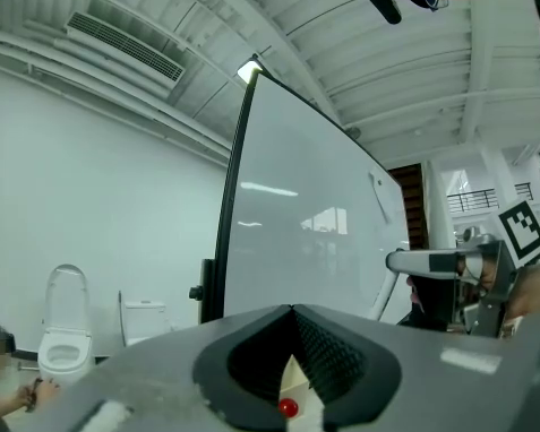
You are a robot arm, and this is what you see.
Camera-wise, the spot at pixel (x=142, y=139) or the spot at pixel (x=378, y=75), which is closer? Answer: the spot at pixel (x=378, y=75)
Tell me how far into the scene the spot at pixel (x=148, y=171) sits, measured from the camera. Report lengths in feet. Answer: 5.7 feet
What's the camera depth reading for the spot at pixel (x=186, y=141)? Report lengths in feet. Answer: 6.5 feet
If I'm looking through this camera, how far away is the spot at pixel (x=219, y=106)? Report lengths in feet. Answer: 5.8 feet
